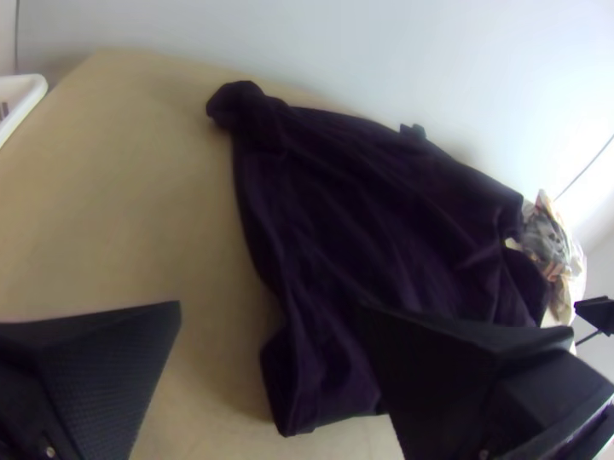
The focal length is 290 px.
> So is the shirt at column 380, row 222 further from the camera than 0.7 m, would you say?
Nope
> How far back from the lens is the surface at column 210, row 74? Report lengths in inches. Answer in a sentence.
From the lens, the surface at column 210, row 74 is about 16.3 in away.
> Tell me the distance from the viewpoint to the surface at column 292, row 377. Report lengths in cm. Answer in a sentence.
Relative to the camera, the surface at column 292, row 377 sits at a depth of 17.6 cm.
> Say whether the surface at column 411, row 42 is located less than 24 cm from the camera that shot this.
Nope
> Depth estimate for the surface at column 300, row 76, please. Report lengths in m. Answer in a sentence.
The range from the camera to the surface at column 300, row 76 is 0.585 m.
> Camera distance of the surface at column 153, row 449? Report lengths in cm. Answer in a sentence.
In this image, the depth of the surface at column 153, row 449 is roughly 13.4 cm.
